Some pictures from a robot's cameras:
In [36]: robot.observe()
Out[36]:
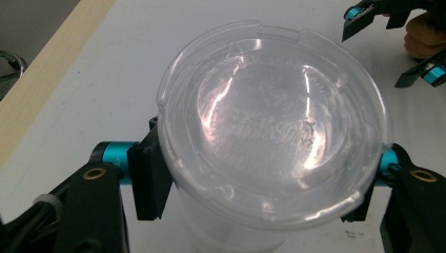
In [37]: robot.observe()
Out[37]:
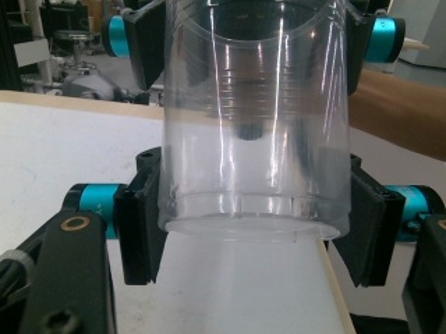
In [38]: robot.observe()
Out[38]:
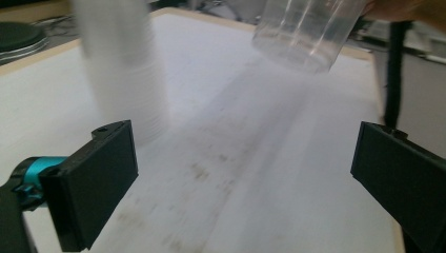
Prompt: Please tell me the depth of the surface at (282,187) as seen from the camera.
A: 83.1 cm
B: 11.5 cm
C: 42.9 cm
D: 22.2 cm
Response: D: 22.2 cm

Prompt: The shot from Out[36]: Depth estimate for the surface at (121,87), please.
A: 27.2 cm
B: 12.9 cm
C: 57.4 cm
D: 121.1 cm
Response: A: 27.2 cm

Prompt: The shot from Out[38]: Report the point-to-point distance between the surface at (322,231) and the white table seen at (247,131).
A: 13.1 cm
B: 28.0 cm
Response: A: 13.1 cm

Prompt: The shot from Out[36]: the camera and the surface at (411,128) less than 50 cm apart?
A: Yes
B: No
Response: A: Yes

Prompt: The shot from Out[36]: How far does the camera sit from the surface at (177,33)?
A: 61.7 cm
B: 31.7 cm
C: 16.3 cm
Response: B: 31.7 cm

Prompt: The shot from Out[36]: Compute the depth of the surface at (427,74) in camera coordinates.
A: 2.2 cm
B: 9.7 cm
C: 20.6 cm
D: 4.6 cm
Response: C: 20.6 cm

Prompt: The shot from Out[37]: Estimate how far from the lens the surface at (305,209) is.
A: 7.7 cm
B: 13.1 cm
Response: A: 7.7 cm

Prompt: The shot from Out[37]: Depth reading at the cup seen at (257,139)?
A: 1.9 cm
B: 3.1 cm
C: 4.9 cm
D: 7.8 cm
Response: D: 7.8 cm

